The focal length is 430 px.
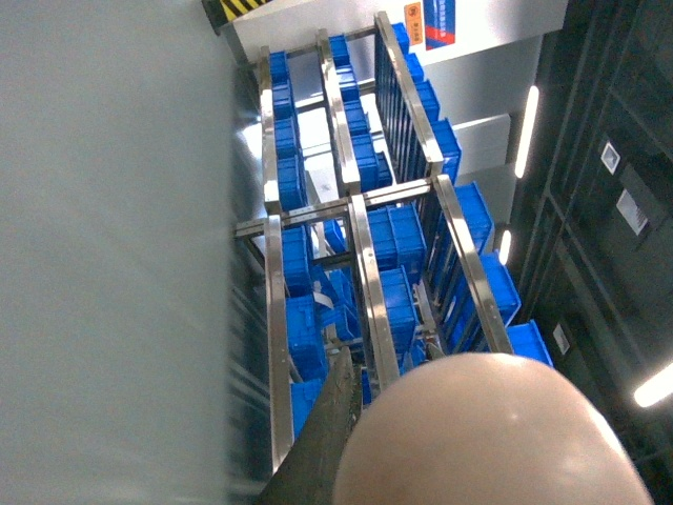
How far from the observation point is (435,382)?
0.291ft

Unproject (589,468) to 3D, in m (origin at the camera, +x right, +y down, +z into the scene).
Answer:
(0.041, 0.035, 0.071)

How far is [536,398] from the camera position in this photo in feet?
0.264

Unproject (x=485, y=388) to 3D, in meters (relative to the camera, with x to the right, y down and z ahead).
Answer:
(0.028, 0.026, 0.084)

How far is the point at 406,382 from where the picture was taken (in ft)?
0.304

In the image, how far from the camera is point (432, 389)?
8.7cm

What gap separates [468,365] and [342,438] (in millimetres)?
31

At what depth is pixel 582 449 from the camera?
0.238ft

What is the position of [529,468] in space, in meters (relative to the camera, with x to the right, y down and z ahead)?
(0.031, 0.035, 0.071)

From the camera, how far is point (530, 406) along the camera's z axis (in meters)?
0.079

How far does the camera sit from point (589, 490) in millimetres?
70

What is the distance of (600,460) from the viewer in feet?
0.237

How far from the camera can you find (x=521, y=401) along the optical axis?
0.263ft
